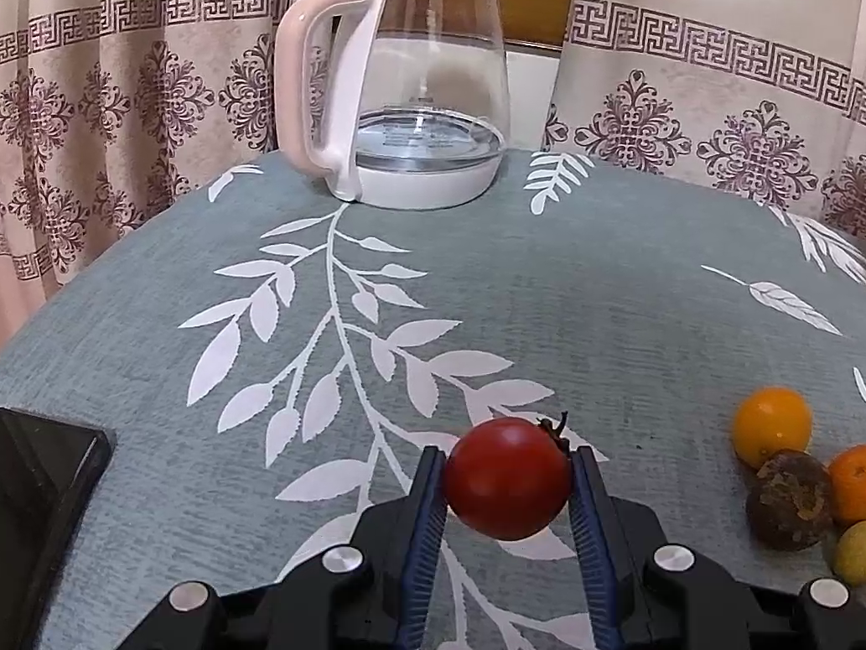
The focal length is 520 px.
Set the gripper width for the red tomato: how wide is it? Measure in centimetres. 2.9 cm
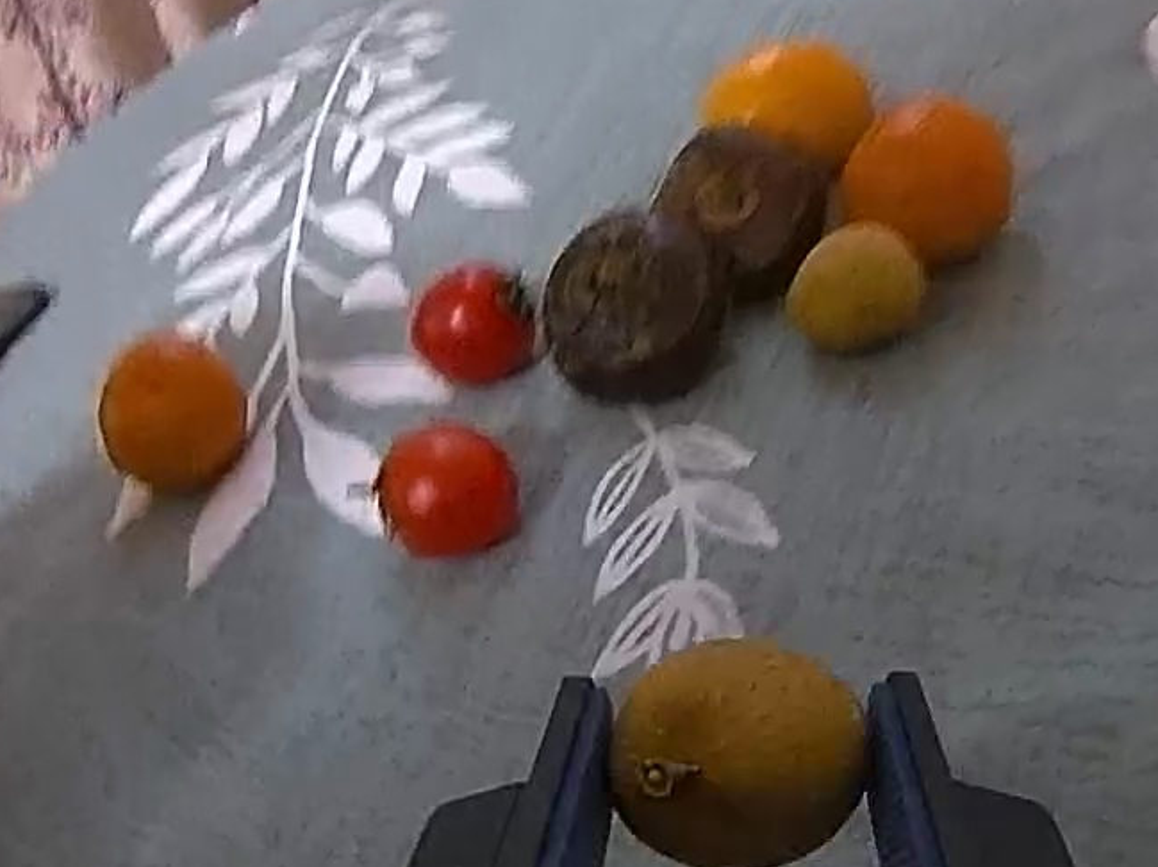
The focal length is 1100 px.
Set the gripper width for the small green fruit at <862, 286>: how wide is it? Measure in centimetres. 2.9 cm
